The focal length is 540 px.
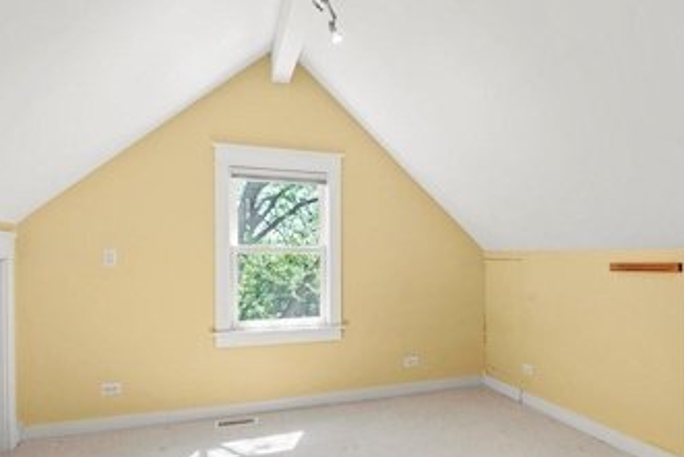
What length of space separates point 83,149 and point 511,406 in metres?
3.63

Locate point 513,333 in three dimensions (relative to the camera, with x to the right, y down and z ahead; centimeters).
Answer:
(155, 94, 459)

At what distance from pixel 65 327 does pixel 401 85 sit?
295 centimetres

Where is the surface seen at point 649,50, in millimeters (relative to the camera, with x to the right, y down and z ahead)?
(1227, -708, 1968)

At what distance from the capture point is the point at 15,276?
425 cm

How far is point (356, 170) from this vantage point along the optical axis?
4.86 metres

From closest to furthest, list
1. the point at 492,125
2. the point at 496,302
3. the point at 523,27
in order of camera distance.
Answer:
the point at 523,27
the point at 492,125
the point at 496,302

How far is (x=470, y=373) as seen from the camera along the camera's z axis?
5.05 metres

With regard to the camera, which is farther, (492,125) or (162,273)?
(162,273)

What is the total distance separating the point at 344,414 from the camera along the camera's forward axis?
4346 mm

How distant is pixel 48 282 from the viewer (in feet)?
14.1

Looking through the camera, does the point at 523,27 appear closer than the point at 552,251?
Yes

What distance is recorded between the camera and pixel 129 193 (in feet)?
14.6

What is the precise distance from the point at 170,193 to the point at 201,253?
51 cm

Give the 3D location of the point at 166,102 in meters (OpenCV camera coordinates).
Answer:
(-1.14, -0.86, 4.04)

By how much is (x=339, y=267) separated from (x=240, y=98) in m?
1.61

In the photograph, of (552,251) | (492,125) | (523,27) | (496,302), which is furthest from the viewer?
(496,302)

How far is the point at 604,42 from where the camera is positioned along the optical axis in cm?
212

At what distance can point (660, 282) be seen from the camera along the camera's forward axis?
116 inches

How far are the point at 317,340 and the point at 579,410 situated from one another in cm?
220

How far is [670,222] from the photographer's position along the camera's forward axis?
8.76 ft

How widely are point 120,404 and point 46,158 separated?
1.90 m

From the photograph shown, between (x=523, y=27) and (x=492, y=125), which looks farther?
(x=492, y=125)
